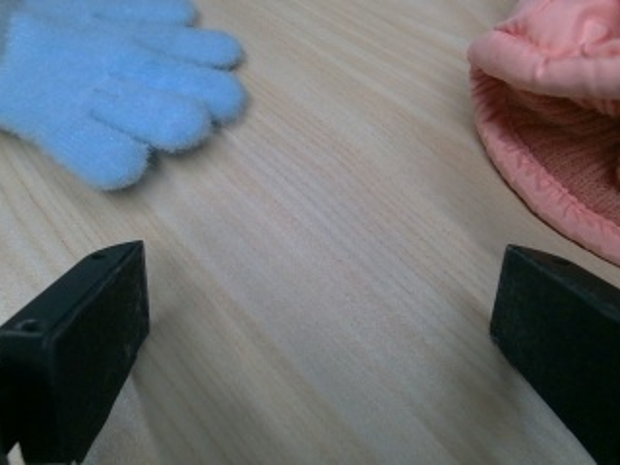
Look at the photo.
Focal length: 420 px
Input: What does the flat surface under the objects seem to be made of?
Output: It seems to be made of light wood or a wood-look laminate.
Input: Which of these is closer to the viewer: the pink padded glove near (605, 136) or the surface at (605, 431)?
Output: surface at (605, 431)
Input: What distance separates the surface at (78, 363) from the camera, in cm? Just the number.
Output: 5.8
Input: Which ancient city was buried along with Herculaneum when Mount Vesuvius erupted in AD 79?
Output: Pompeii was buried in that eruption.
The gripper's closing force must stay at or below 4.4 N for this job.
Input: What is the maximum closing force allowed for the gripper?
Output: The maximum closing force allowed is 4.4 N.
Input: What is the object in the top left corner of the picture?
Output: A fuzzy light blue glove
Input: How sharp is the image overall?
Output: Rather soft and slightly blurry
